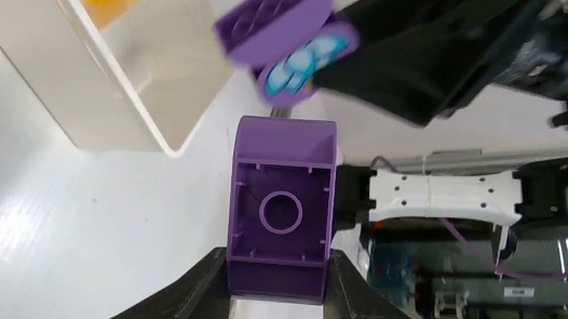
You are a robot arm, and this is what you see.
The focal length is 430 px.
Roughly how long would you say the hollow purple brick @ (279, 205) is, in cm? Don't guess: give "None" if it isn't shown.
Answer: 5.7
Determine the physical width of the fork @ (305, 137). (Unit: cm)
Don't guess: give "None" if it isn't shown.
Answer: None
